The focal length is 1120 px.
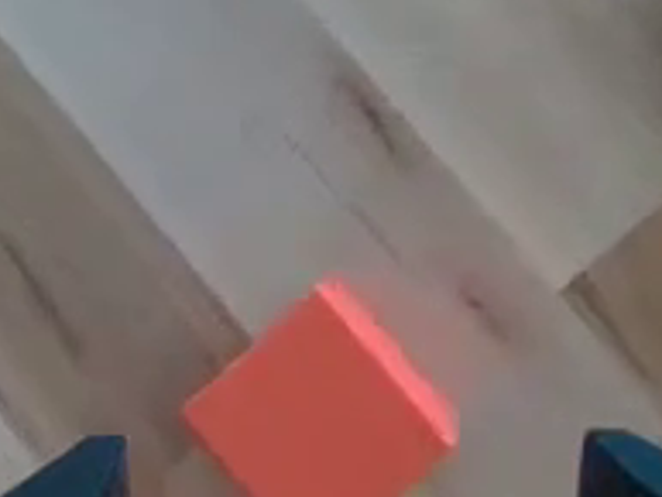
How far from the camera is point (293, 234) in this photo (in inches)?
7.57

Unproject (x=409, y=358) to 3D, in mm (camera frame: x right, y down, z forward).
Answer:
(13, 19, 190)

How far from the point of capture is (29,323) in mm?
196

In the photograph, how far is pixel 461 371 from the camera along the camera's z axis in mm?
190

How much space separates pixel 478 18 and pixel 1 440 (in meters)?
0.111

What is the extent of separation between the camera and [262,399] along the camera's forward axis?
16.2 cm

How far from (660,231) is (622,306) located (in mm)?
14

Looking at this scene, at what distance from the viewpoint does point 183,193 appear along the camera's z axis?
0.636 ft

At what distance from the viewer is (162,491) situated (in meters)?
0.193

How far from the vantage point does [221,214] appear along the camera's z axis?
0.193 m

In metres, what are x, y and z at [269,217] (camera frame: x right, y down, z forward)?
(-0.011, -0.005, 0.193)

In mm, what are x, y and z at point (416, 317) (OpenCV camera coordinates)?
(14, 12, 190)

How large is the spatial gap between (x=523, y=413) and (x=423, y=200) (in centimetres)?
4.0

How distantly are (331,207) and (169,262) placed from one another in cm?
3.0

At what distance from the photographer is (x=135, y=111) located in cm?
19.5

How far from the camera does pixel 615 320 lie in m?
0.188
